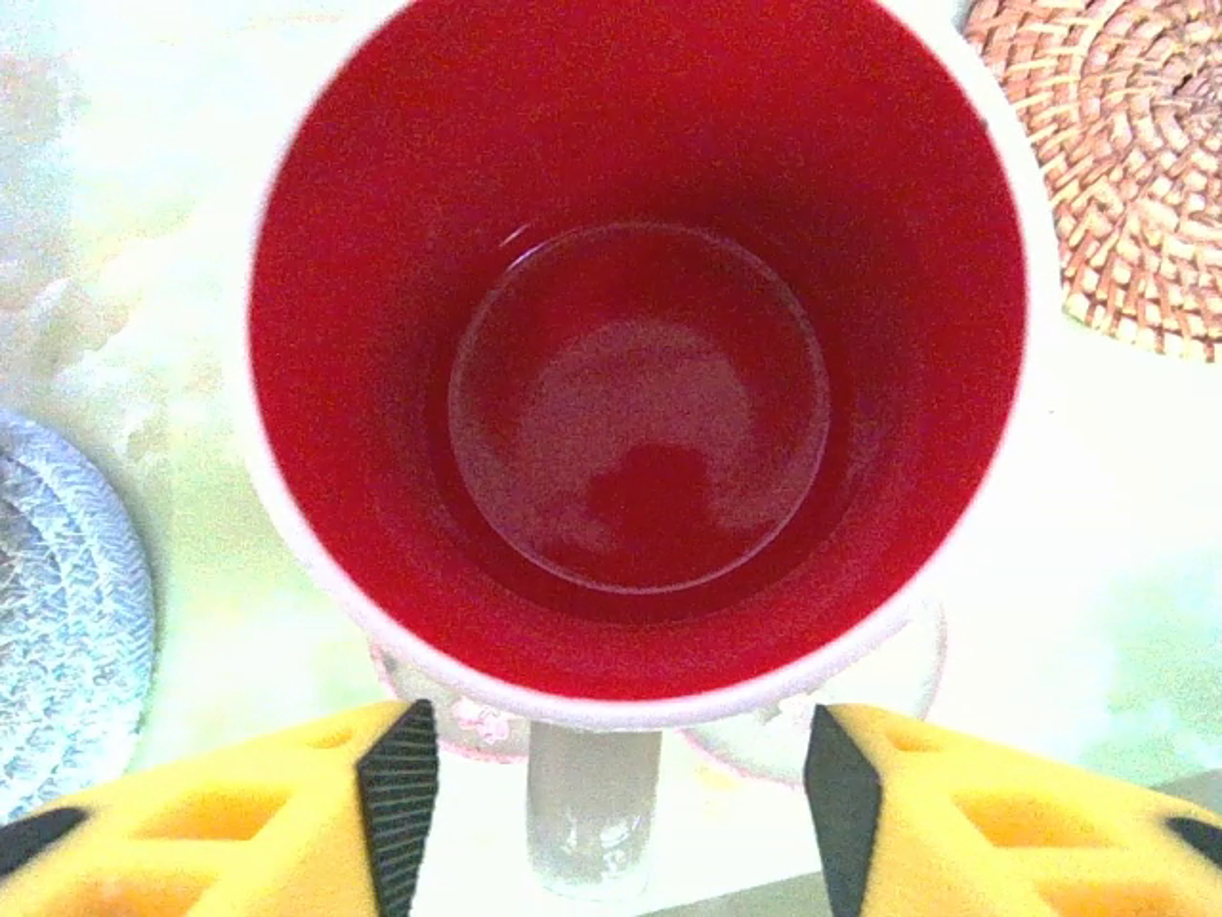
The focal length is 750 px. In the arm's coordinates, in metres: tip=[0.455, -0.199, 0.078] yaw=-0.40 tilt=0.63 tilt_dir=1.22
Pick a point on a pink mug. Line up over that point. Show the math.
Pink mug: pixel (646, 297)
Where the gripper would land: (619, 692)
Offset right in the picture ≈ 0.003 m
Offset up in the picture ≈ 0.068 m
Picture right, in the arm's axes = (cos(yaw), sin(yaw)) = (cos(-0.40), sin(-0.40)) = (0.921, -0.389)
Picture up, in the arm's axes = (-sin(yaw), cos(yaw)) = (0.389, 0.921)
Move = offset right × picture right + offset up × picture up = 0.003 × (0.921, -0.389) + 0.068 × (0.389, 0.921) = (0.029, 0.061) m
New position = tip + move = (0.455, -0.199) + (0.029, 0.061) = (0.484, -0.138) m
Distance to move = √(0.029² + 0.061²) = 0.068 m
Lined up to begin with (within 0.02 m)? 0.068 ≥ 0.02, so no
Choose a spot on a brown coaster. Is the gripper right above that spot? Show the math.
Brown coaster: pixel (1114, 81)
Where the gripper would land: (619, 692)
Offset right in the picture ≈ 0.099 m
Offset up in the picture ≈ 0.116 m
Picture right, in the arm's axes = (cos(yaw), sin(yaw)) = (cos(-0.40), sin(-0.40)) = (0.921, -0.389)
Picture up, in the arm's axes = (-sin(yaw), cos(yaw)) = (0.389, 0.921)
Move = offset right × picture right + offset up × picture up = 0.099 × (0.921, -0.389) + 0.116 × (0.389, 0.921) = (0.136, 0.068) m
New position = tip + move = (0.455, -0.199) + (0.136, 0.068) = (0.591, -0.131) m
Distance to move = √(0.136² + 0.068²) = 0.152 m
Lined up (within 0.02 m)? 0.152 ≥ 0.02, so no
